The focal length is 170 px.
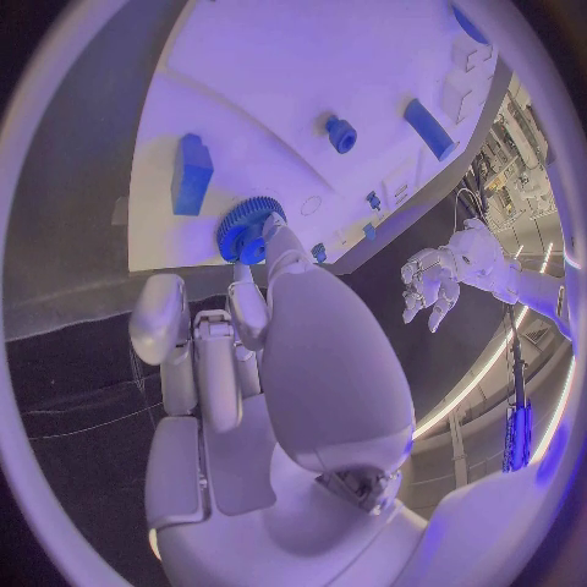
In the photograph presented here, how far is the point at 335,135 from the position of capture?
6.8 centimetres

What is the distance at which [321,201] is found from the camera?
0.514ft

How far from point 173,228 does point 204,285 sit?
107mm

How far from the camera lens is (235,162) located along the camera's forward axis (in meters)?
0.082

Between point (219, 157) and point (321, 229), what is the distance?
6.35 inches

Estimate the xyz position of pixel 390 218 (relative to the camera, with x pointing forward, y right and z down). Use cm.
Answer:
(32.7, 24.0, -14.0)

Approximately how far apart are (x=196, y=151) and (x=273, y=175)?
0.060m

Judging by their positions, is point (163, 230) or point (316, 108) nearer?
point (316, 108)

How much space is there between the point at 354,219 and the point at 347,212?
3.7cm

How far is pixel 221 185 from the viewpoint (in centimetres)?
9.0

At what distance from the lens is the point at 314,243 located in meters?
0.243

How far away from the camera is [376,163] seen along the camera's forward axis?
138 mm

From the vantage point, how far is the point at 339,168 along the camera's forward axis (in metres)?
0.112

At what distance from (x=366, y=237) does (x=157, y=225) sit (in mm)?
402

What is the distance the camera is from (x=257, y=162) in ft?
0.292

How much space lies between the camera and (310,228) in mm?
194

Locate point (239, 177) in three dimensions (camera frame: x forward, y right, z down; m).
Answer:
(0.092, -0.031, -0.058)

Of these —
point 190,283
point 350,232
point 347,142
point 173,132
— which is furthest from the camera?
point 350,232

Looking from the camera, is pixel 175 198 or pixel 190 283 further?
pixel 190 283

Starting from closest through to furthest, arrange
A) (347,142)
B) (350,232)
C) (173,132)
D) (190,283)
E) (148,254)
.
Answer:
(173,132) < (347,142) < (148,254) < (190,283) < (350,232)

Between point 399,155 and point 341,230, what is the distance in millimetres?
128

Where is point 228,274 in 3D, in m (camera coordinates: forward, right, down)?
(0.206, -0.078, -0.019)

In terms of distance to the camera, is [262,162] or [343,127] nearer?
[343,127]
